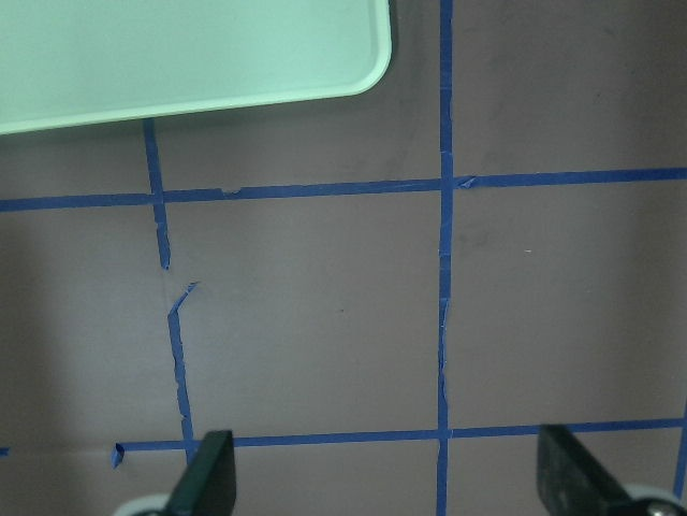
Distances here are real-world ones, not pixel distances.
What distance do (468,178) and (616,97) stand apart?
5.28 inches

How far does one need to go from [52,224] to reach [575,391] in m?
0.49

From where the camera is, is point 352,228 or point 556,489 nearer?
point 556,489

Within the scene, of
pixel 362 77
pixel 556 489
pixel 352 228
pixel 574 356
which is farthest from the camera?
pixel 574 356

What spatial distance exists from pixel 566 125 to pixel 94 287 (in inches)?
16.73

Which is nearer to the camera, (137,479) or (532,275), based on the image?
(532,275)

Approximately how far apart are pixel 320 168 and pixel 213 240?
0.365ft

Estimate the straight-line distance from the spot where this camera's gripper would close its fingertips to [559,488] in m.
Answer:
0.05

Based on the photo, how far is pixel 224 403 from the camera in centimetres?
46.9

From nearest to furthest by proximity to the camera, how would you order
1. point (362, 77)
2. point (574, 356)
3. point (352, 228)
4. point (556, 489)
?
point (556, 489) < point (362, 77) < point (352, 228) < point (574, 356)

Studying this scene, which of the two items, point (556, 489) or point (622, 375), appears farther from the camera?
point (622, 375)

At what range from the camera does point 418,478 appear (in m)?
0.49

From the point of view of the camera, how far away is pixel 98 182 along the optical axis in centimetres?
41.6

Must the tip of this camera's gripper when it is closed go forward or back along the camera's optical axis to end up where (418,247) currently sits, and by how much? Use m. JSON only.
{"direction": "forward", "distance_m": 0.273}

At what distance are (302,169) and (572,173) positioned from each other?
227 millimetres

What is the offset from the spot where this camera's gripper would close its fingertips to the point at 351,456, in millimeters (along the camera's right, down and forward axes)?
(-6, 133, 324)

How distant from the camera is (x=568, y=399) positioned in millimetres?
472

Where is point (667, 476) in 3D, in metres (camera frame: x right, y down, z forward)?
(0.322, 0.217, 0.495)

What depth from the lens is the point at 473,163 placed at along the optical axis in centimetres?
41.6

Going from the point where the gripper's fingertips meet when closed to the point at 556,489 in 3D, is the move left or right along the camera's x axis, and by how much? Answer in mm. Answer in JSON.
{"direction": "right", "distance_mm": 44}

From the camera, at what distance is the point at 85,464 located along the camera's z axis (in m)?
0.48

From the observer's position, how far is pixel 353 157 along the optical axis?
413 mm

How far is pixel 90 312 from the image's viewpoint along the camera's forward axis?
1.458 ft

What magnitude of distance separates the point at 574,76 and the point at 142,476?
533mm

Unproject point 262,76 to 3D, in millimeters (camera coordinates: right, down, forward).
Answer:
(-65, -144, 394)

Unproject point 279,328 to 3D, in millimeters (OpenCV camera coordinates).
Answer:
(-59, 62, 451)

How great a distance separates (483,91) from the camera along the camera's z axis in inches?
15.80
